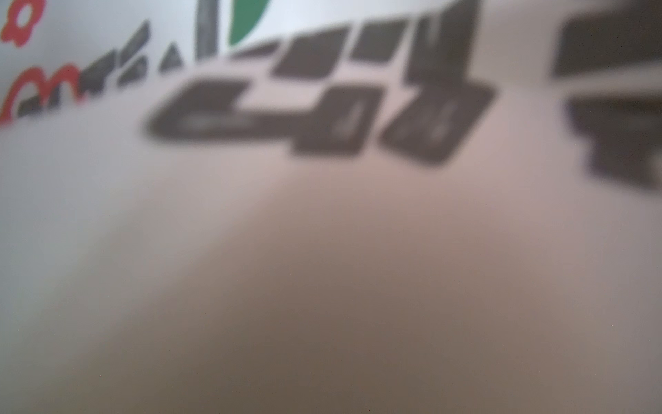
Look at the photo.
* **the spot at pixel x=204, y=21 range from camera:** 9 centimetres
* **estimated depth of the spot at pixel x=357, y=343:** 5 centimetres
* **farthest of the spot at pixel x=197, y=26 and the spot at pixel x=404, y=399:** The spot at pixel x=197, y=26
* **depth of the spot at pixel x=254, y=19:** 8 centimetres
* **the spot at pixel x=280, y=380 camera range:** 5 centimetres
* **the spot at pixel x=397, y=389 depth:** 5 centimetres
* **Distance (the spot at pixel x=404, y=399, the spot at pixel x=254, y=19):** 11 centimetres
